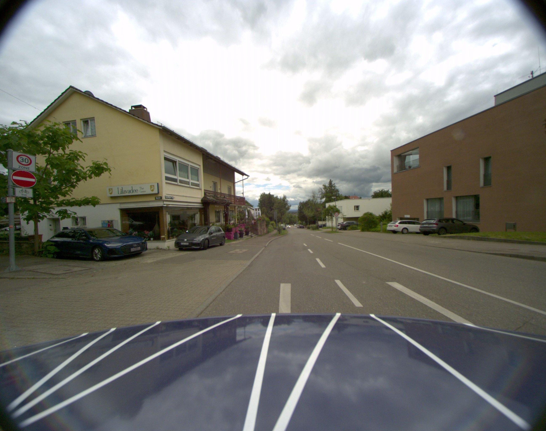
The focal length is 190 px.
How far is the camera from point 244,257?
9.36 meters

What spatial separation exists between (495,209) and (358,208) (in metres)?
45.5

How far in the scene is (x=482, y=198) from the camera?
675 inches

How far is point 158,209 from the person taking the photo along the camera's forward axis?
1130 centimetres

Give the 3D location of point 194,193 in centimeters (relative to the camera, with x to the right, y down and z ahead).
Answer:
(-595, -182, 1432)

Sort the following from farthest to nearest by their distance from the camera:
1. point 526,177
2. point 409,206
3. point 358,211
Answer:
point 358,211
point 409,206
point 526,177

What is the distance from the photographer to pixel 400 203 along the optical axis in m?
26.2

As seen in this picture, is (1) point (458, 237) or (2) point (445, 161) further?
(2) point (445, 161)

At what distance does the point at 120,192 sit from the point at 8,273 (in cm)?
614

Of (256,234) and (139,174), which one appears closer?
(139,174)

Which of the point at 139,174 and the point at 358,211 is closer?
the point at 139,174

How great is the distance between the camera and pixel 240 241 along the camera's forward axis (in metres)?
18.4

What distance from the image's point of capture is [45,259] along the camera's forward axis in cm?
852

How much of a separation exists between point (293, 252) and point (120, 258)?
806cm

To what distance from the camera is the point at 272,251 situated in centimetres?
1171

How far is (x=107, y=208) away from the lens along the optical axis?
469 inches

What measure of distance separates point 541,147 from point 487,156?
3045mm

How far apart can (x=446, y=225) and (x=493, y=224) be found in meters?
4.72

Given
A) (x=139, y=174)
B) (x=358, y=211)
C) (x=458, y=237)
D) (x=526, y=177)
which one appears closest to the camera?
(x=139, y=174)

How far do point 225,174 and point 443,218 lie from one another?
24995mm

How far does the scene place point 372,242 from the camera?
47.7ft

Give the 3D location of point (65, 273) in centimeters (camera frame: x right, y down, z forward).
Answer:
(-712, 190, 653)

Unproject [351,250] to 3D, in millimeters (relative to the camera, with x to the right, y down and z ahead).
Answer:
(4209, 1810, 10461)
